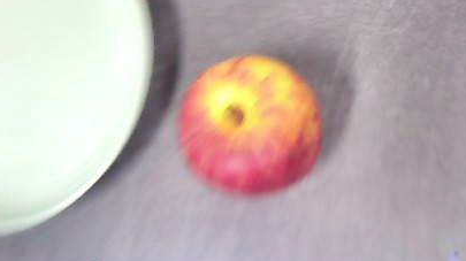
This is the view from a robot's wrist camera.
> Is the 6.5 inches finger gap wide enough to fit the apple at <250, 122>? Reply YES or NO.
YES
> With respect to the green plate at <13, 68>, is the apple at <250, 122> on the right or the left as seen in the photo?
Right
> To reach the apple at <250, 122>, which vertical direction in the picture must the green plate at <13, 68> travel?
Down
